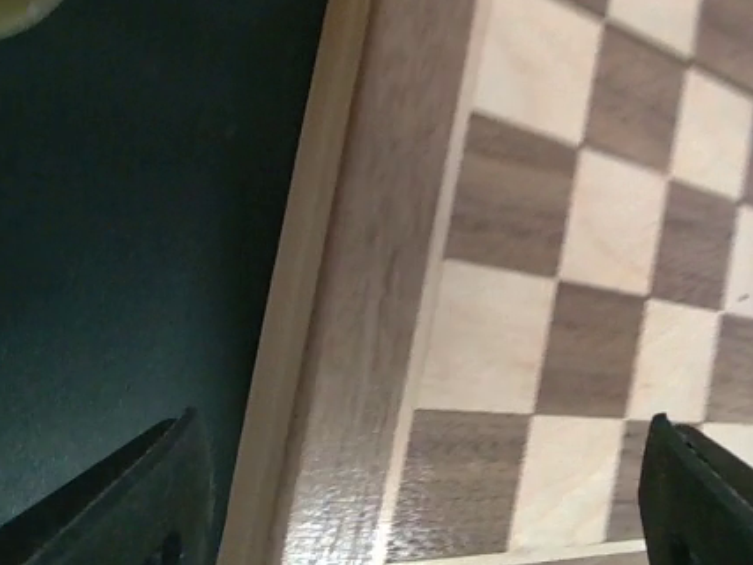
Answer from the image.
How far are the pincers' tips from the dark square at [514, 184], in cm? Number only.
6.9
